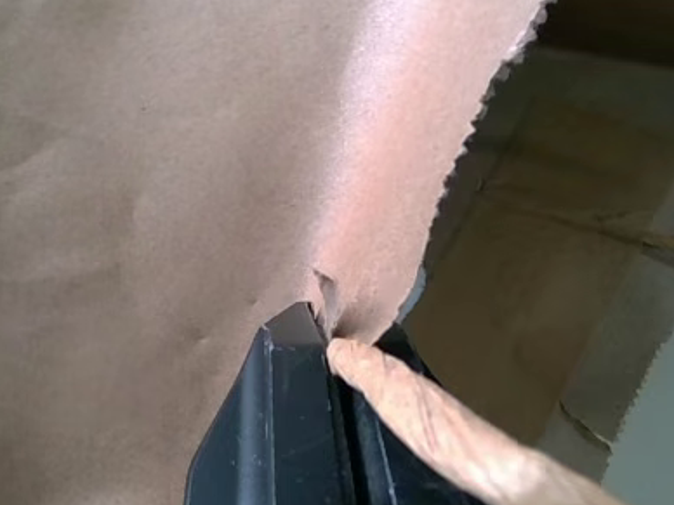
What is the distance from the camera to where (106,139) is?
12.5 centimetres

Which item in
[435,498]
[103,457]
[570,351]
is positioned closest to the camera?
[435,498]

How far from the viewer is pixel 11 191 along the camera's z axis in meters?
0.119

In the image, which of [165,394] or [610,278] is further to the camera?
[610,278]

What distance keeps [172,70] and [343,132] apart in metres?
0.037

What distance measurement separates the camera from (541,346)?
18.4 centimetres

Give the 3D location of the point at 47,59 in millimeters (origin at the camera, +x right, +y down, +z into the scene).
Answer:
(-56, -38, 131)

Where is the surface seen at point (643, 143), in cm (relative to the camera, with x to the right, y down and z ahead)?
(8.5, -3.0, 20.4)

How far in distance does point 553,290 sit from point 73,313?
129 mm

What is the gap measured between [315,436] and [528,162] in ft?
0.530

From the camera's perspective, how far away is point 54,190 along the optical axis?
0.120 m

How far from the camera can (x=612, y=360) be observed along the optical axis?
180 millimetres

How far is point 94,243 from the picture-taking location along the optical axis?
0.383ft

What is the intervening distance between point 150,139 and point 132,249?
2.2 centimetres

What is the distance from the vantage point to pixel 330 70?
0.409ft

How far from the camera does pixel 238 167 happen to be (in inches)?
4.80

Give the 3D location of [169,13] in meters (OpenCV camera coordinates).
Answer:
(-0.033, -0.047, 0.137)

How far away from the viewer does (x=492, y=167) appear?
0.688 ft

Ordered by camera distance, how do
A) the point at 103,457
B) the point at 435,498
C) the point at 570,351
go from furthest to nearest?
the point at 570,351 > the point at 103,457 > the point at 435,498

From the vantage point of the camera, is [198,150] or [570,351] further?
[570,351]

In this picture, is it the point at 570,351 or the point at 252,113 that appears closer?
the point at 252,113
